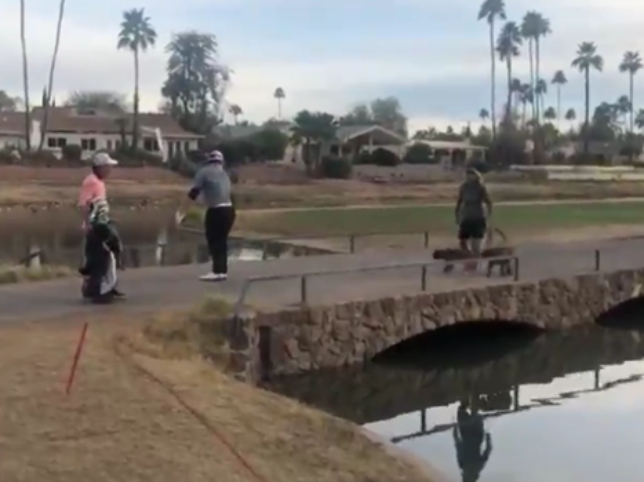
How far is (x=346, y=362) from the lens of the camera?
14.5 meters

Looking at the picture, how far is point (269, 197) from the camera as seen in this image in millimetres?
56183

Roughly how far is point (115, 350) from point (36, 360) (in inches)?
34.8

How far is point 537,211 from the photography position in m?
46.3

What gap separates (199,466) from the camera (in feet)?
24.9

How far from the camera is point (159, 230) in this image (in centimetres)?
4059

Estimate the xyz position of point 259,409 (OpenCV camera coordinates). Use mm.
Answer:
(-490, 1334, 9141)

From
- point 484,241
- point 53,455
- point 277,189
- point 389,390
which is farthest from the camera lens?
point 277,189

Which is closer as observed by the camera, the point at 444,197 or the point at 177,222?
the point at 177,222

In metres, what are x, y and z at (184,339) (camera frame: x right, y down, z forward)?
(-1.40, 1.00, 11.76)

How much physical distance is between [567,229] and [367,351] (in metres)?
22.3

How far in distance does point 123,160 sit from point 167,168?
3.27 m

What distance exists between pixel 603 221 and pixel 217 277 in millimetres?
26755

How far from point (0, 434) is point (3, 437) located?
0.20 ft

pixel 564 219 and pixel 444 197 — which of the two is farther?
pixel 444 197

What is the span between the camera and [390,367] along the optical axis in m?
15.9

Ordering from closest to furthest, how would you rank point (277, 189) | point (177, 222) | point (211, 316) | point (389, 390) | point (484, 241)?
point (211, 316) < point (389, 390) < point (484, 241) < point (177, 222) < point (277, 189)

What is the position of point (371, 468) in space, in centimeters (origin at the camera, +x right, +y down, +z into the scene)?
(35, 163, 827)

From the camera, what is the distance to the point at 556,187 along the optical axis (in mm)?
66303

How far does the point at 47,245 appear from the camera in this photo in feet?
110

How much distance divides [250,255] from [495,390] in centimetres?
1261

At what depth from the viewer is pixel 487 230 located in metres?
19.5

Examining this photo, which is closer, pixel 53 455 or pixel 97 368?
pixel 53 455
